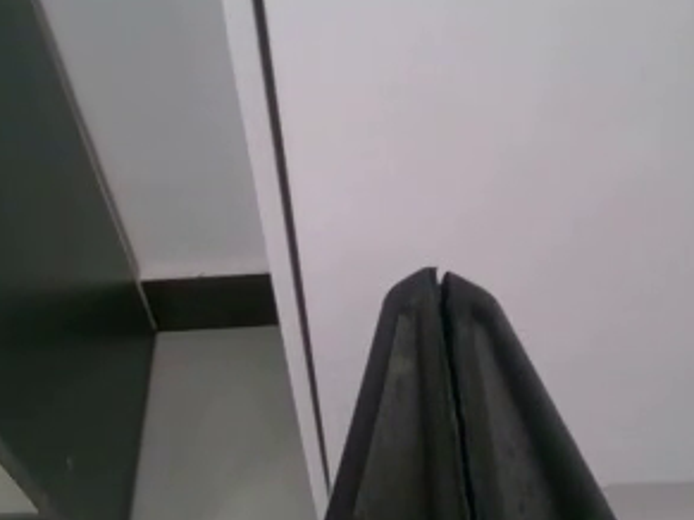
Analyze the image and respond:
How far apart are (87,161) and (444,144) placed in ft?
1.258

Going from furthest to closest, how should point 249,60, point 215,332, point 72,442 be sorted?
point 215,332 > point 72,442 > point 249,60

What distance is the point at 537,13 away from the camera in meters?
0.246

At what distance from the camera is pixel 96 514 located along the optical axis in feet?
1.795

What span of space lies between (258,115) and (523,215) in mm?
109

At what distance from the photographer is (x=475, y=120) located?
275mm

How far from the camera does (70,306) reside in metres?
0.535

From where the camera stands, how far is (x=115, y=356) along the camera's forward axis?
622mm

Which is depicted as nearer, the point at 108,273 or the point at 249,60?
the point at 249,60

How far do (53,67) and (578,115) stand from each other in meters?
0.392

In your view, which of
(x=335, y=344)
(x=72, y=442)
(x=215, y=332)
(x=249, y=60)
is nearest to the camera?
(x=249, y=60)

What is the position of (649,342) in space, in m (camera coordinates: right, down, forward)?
(0.146, 0.040, 0.370)

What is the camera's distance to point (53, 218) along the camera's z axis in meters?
0.521

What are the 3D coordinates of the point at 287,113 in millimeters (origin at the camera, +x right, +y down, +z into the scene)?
(-20, -49, 273)

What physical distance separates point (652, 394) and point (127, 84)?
40.2 centimetres

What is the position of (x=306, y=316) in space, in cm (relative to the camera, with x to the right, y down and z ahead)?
(-1.8, 2.6, 35.5)

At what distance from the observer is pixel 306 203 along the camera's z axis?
0.995 feet

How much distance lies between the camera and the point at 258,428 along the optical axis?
0.666m

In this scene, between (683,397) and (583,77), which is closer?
(583,77)

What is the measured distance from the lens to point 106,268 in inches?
24.19

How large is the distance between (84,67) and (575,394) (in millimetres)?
392

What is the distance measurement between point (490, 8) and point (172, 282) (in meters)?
0.505
